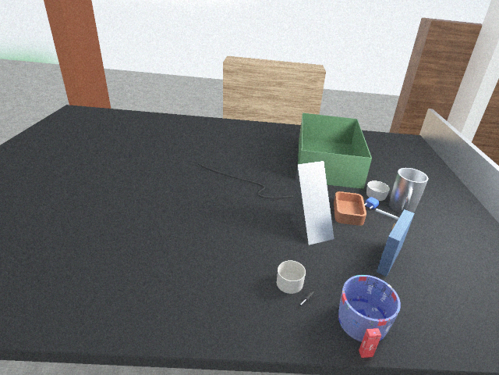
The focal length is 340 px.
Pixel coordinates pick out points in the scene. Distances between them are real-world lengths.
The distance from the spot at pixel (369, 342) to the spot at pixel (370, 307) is 11.9 cm.
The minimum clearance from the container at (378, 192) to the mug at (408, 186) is 1.2 cm.
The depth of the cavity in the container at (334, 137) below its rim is 10.6 cm.
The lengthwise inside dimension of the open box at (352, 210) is 9.8 cm.
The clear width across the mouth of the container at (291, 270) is 5.5 cm.
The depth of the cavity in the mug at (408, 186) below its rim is 10.7 cm.
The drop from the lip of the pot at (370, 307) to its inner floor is 6.6 cm.
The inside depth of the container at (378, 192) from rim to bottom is 2.6 cm.
